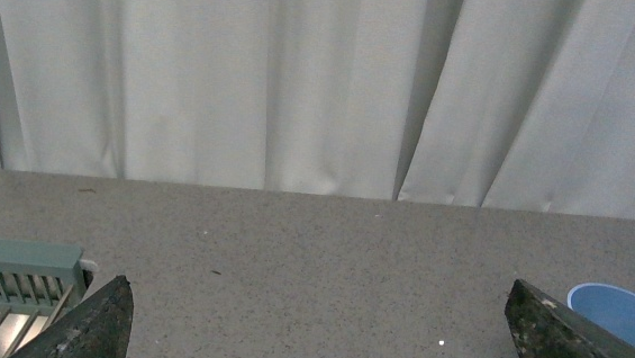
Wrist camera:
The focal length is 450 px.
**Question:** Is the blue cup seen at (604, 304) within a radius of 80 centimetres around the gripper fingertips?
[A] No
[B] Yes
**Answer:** B

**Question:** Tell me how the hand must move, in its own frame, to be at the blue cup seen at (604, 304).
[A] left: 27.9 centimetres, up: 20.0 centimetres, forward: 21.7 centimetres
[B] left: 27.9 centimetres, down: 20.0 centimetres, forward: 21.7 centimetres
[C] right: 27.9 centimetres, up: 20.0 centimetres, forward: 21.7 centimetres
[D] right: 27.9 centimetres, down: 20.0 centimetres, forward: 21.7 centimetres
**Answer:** D

